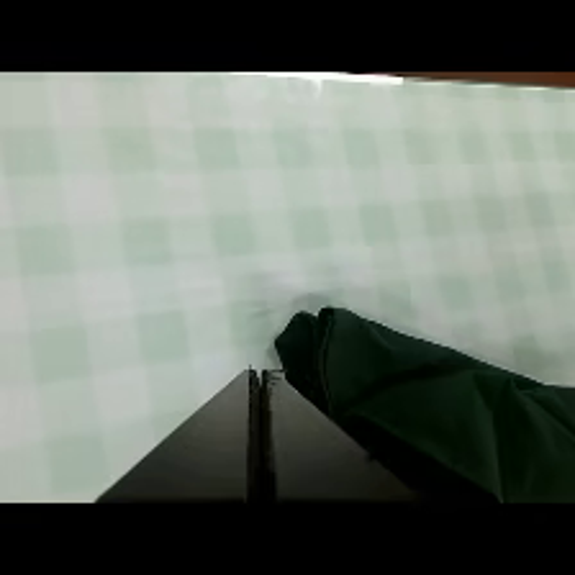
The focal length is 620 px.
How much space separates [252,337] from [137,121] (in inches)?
7.91

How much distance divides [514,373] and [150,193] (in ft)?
1.206

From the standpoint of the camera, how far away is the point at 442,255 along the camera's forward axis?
0.620 metres

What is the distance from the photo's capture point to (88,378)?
44.7 cm

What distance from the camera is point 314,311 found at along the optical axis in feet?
1.780

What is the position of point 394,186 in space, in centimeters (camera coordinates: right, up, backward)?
(12.5, 11.0, -60.9)

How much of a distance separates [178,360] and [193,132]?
19.5 centimetres

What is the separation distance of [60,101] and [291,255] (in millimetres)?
225

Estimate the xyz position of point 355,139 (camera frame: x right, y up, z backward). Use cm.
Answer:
(8.5, 15.3, -59.9)

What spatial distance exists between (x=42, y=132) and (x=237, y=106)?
0.560 ft

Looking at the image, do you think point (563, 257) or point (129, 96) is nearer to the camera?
point (129, 96)

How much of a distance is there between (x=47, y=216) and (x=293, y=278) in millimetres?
208

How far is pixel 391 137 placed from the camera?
0.620m

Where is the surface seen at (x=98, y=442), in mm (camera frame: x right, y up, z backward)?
(-121, -104, -441)

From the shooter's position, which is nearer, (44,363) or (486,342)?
(44,363)

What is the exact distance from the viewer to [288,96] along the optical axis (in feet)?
1.884

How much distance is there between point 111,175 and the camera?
486mm

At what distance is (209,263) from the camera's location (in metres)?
0.508

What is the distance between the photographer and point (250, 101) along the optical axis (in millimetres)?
555

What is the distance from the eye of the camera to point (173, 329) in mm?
483

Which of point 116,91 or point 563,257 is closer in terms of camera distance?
point 116,91
